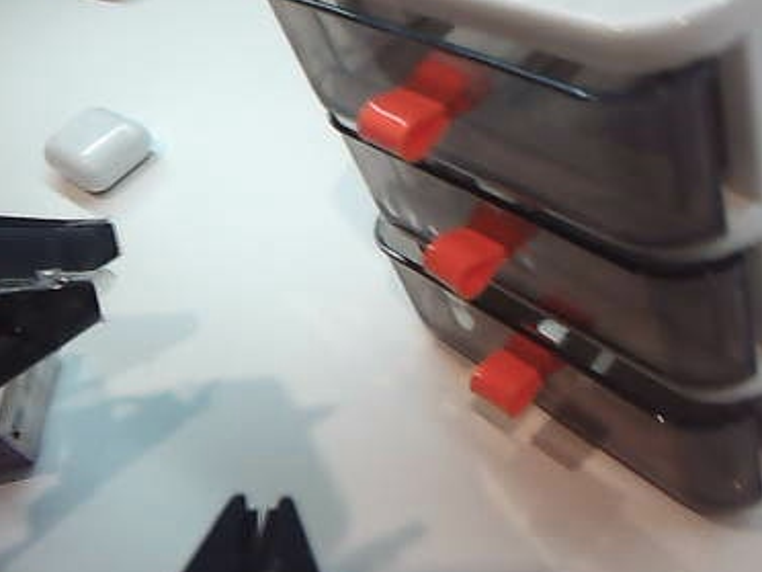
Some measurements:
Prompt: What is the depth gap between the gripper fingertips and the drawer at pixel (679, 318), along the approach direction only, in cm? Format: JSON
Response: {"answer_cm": 9.9}

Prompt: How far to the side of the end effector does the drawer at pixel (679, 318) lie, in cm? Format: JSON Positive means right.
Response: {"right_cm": 7.9}

